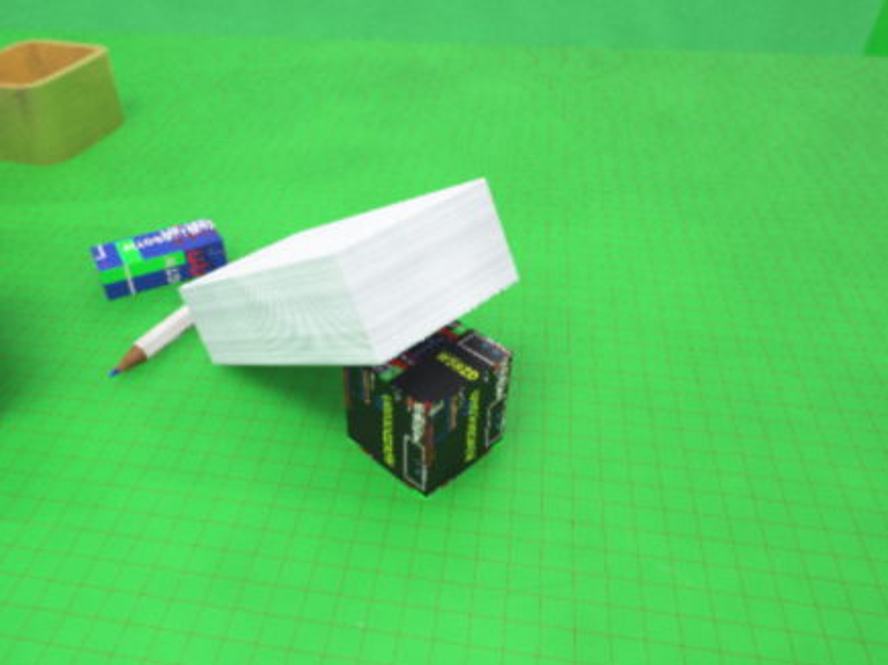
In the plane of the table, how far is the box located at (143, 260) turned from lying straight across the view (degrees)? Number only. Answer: 31
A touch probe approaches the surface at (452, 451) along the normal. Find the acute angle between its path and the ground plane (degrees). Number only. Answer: 0
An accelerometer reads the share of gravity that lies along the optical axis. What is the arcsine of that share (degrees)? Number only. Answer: 37
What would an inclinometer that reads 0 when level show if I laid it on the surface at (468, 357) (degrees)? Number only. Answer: 0
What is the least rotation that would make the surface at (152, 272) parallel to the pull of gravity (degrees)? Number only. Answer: 0
